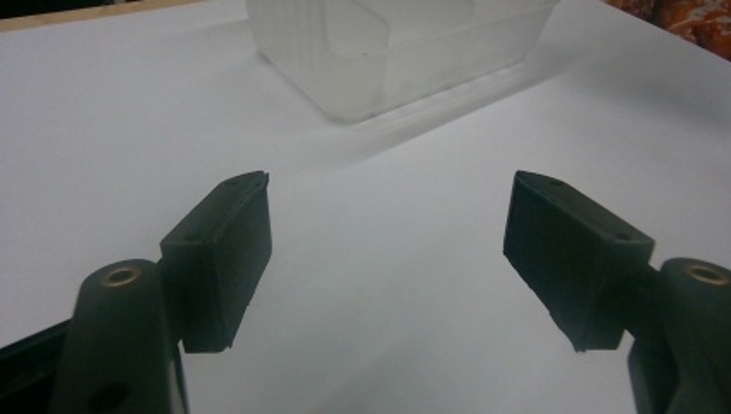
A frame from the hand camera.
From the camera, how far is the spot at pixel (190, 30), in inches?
Around 13.0 in.
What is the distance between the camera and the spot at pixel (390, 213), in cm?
Around 20.4 cm.
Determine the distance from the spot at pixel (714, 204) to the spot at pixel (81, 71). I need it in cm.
Around 44.0 cm.
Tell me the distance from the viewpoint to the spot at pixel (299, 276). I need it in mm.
Around 171 mm.
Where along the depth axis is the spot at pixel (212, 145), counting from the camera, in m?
Around 0.228 m.
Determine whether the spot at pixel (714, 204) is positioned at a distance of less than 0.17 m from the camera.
No.
